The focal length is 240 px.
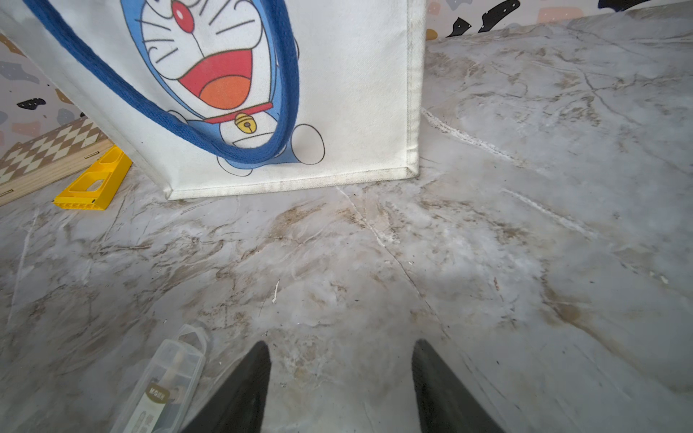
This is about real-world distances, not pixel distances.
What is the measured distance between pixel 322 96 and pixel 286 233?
0.413 feet

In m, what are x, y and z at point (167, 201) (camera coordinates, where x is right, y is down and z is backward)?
(-0.229, -0.016, -0.321)

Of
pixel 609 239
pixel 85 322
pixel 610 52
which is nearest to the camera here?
pixel 609 239

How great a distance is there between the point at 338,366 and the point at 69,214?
0.45m

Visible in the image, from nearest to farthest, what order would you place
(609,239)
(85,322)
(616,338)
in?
(616,338) → (609,239) → (85,322)

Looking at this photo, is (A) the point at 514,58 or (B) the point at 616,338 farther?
(A) the point at 514,58

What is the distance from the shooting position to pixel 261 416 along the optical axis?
0.09m

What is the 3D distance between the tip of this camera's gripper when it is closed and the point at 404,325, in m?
0.10

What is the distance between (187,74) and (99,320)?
243mm

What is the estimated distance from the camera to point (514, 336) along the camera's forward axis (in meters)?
0.16

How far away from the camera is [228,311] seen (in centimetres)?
21.8

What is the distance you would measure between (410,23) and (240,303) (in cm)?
24.3

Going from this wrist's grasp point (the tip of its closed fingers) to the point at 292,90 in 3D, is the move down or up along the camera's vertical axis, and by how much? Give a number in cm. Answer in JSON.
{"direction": "up", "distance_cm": 12.5}

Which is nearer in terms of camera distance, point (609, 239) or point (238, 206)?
point (609, 239)

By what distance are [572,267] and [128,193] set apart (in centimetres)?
51.2

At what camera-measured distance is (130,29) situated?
0.18 m

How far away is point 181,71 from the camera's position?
0.19 m

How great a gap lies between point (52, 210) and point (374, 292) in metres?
0.51

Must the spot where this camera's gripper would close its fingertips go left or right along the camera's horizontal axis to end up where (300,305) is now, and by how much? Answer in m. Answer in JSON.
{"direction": "left", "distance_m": 0.035}

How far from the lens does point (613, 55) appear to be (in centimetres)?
27.3

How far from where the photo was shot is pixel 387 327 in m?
0.18

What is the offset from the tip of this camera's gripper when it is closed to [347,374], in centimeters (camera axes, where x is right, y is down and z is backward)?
(0.4, 5.4, -7.6)

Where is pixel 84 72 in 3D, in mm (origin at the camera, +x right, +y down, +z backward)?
(-217, -112, -205)

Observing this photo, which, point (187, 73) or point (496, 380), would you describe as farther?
point (187, 73)

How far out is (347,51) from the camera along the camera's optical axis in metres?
0.17

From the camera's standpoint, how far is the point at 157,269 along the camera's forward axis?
0.26 meters

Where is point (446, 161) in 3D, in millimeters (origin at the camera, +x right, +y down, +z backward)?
(108, -51, -249)
